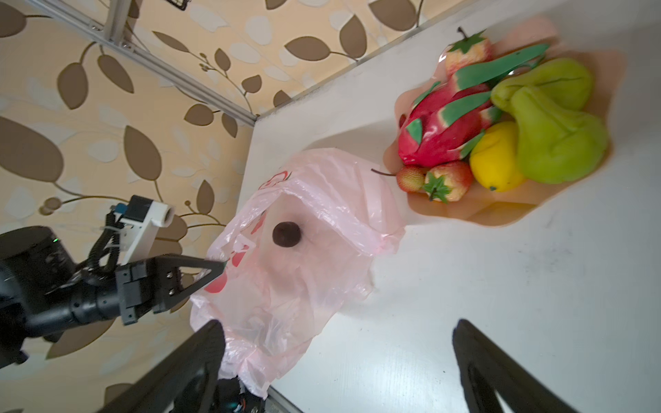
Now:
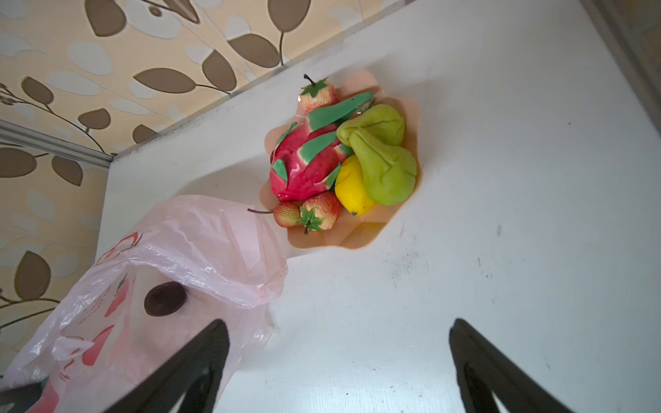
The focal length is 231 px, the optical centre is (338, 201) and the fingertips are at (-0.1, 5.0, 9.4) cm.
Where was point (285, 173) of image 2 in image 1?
[420, 134]
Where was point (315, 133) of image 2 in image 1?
[461, 92]
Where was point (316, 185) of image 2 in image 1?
[449, 152]
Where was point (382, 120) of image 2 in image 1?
[561, 78]
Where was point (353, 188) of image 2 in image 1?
[498, 159]
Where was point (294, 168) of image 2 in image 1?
[430, 131]
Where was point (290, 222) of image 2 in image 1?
[413, 186]
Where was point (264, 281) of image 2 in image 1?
[387, 233]
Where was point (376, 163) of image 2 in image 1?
[547, 129]
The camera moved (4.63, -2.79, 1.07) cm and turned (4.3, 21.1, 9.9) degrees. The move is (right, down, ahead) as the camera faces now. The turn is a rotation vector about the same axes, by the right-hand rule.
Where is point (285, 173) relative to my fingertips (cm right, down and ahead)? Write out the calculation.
Match in image 1: (420, 134)
Lens distortion: small
Corrected for the turn = (420, 134) rotated by (-4.3, -21.1, -9.9) degrees = (321, 150)
Disparity in x = 321 − 285 = 36 px
Pixels from centre = 321 − 338 = -17 px
Depth = (focal length × move right − pixels from centre × move ahead) ÷ disparity = (231 × 4.63 − (-17) × 1.07) ÷ 36 = (1069.53 − (-18.19)) ÷ 36 = 1087.72 ÷ 36 = 30.2 cm
Right of the camera ≈ -6.9 cm
Down from the camera ≈ -3.4 cm
From the fingertips = (right, down, depth) − fingertips = (-6.9, -3.4, 30.2) − (-0.1, 5.0, 9.4) = (-6.8, -8.4, 20.8) cm
Between the fingers? no
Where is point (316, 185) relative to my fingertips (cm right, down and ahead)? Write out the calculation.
Match in image 1: (449, 152)
Lens distortion: small
Corrected for the turn = (449, 152) rotated by (-4.3, -21.1, -9.9) degrees = (349, 164)
Disparity in x = 349 − 316 = 33 px
Pixels from centre = 349 − 338 = 11 px
Depth = (focal length × move right − pixels from centre × move ahead) ÷ disparity = (231 × 4.63 − 11 × 1.07) ÷ 33 = (1069.53 − 11.77) ÷ 33 = 1057.76 ÷ 33 = 32.1 cm
Right of the camera ≈ -3.0 cm
Down from the camera ≈ -2.0 cm
From the fingertips = (right, down, depth) − fingertips = (-3.0, -2.0, 32.1) − (-0.1, 5.0, 9.4) = (-2.9, -7.0, 22.7) cm
Between the fingers? no
